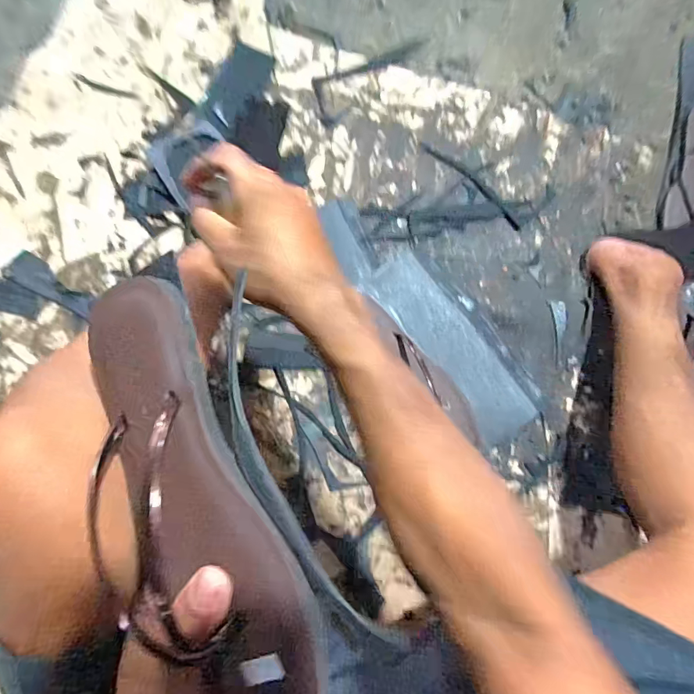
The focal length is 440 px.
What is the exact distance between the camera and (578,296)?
60.2 centimetres

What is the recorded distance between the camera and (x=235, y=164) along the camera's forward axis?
0.281 metres

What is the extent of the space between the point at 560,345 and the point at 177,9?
0.752 meters

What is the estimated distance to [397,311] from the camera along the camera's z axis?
22.99 inches

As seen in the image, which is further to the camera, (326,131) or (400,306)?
(326,131)

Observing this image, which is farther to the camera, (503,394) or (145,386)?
(503,394)

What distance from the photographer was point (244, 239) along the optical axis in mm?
286

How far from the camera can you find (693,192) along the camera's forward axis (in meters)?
0.605

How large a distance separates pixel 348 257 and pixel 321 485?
30.3 centimetres

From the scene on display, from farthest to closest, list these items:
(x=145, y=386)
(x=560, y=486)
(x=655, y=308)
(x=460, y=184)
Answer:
(x=460, y=184), (x=560, y=486), (x=655, y=308), (x=145, y=386)

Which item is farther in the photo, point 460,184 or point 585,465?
point 460,184

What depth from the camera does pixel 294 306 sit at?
28.0 centimetres

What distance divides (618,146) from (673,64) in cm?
17.6

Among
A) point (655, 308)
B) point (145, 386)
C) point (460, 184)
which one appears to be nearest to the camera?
point (145, 386)

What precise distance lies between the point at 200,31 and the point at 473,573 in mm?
789

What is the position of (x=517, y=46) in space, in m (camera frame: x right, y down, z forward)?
(0.265, -0.466, 0.682)

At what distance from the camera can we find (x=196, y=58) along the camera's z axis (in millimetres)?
655

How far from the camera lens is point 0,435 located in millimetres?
235

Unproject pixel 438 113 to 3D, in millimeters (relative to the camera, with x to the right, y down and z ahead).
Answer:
(136, -347, 652)

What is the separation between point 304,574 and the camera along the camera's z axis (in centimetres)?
23.0

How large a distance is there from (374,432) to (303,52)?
25.31 inches

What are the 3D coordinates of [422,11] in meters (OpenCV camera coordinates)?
(0.116, -0.516, 0.676)

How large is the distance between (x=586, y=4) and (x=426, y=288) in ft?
1.766
